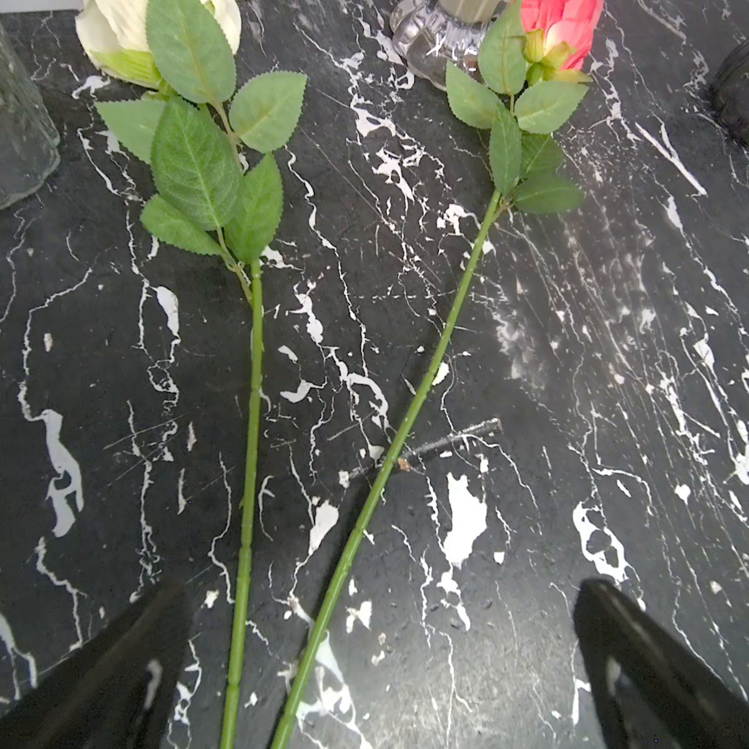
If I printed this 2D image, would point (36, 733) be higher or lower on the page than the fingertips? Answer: In the 2D image, point (36, 733) appears lower than the fingertips.
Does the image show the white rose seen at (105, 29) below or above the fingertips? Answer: The white rose seen at (105, 29) appears above the fingertips in the image.
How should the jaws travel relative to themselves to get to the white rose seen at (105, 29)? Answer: Head 0.145 m to the left, 0.136 m up and 0.205 m forward.
